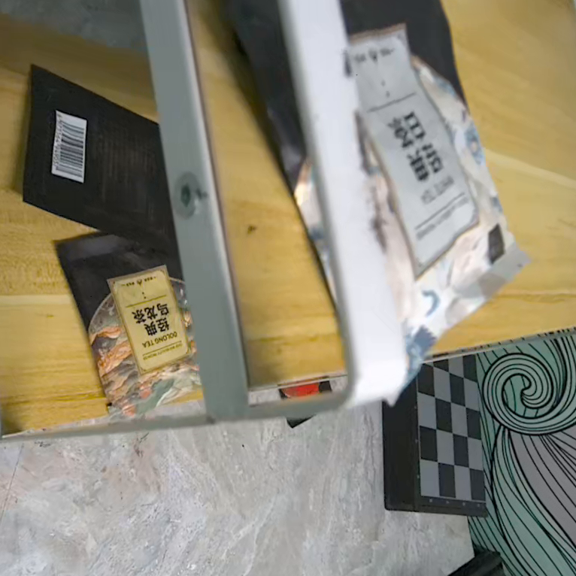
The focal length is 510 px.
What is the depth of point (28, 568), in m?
0.370
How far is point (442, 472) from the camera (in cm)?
65.8
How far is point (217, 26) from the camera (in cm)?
9.7
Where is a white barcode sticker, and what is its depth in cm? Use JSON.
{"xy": [69, 146], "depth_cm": 26.2}
